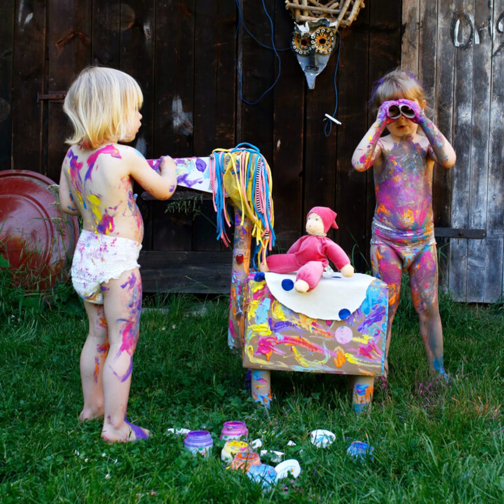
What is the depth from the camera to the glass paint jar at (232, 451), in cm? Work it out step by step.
Edges: (222, 460), (245, 441)
True size across the line of sight ≈ 10.5 cm
Size in the image = √((245 - 222)² + (460 - 441)²) = 30 px
Focal length ≈ 580 px
Distance from the camera = focal length × true size / size in the image = 580 × 10.5 / 30 = 203.0 cm
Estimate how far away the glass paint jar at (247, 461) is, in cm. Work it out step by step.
Edges: (231, 463), (261, 463)
True size across the line of sight ≈ 10.2 cm
Size in the image = 261 - 231 = 30 px
Distance from the camera = focal length × true size / size in the image = 580 × 10.2 / 30 = 197.2 cm
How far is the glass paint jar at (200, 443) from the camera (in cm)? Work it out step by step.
Edges: (183, 443), (213, 443)
True size across the line of sight ≈ 10.6 cm
Size in the image = 213 - 183 = 30 px
Distance from the camera = focal length × true size / size in the image = 580 × 10.6 / 30 = 204.9 cm
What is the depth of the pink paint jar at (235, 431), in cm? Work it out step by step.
Edges: (221, 430), (248, 430)
True size across the line of sight ≈ 10.3 cm
Size in the image = 248 - 221 = 27 px
Distance from the camera = focal length × true size / size in the image = 580 × 10.3 / 27 = 221.3 cm
